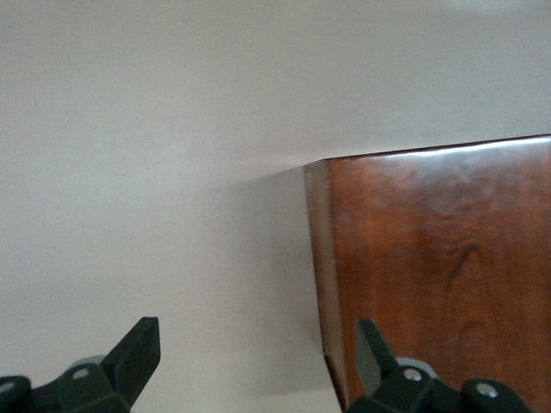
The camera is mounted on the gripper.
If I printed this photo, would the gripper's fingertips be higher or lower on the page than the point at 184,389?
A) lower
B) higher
B) higher

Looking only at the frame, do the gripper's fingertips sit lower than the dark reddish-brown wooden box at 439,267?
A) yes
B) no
A) yes

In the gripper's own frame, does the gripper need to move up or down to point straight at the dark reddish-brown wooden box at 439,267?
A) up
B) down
B) down

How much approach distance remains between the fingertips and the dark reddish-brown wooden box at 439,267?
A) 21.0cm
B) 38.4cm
A) 21.0cm

